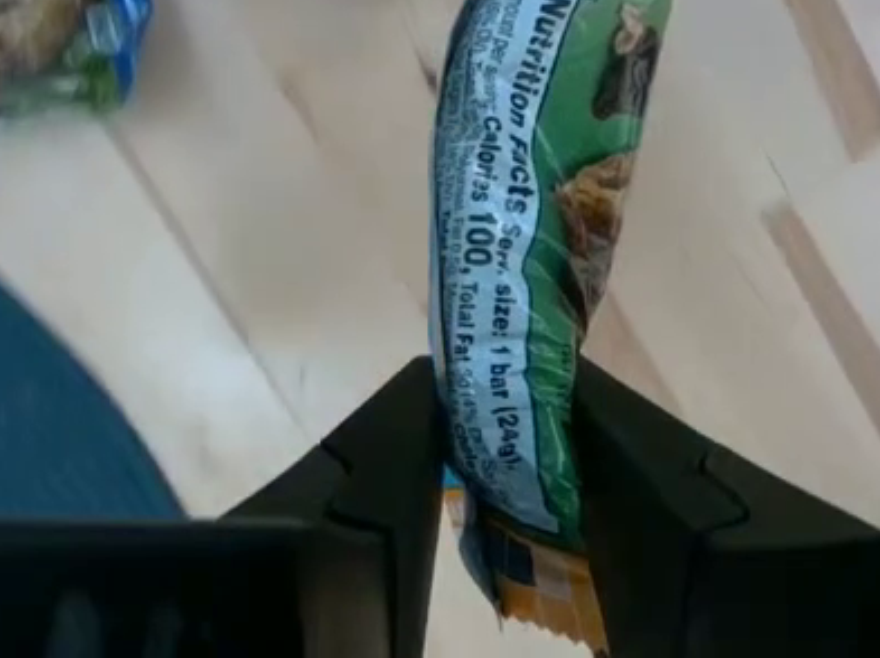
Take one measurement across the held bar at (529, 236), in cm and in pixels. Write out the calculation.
Physical span ≈ 2.1 cm
Opposite edges: (431, 225), (616, 247)
Apparent span = √((616 - 431)² + (247 - 225)²) = 186 px
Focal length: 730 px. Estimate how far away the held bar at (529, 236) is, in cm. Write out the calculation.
Depth = focal length × physical span / apparent span = 730 × 2.1 / 186 = 8.2 cm
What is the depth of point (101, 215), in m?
0.186
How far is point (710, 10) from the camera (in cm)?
18.7
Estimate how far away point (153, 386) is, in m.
0.191
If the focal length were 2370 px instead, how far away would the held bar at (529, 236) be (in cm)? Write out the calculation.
Depth = focal length × physical span / apparent span = 2370 × 2.1 / 186 = 26.8 cm
